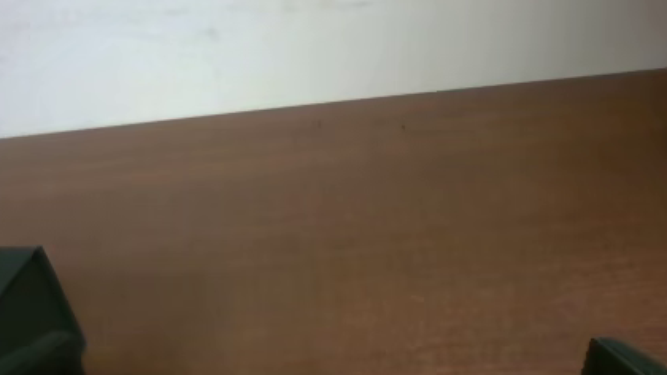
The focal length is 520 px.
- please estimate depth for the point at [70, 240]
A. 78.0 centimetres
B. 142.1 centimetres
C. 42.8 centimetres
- C.
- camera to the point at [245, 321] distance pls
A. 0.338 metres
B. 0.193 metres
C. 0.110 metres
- A.
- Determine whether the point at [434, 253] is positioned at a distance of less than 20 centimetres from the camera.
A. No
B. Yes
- A.
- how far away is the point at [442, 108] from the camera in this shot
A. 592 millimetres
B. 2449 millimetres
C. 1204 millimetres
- A.
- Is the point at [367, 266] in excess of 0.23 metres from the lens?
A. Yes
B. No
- A.
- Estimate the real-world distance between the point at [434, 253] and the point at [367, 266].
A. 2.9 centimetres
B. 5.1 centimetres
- B.
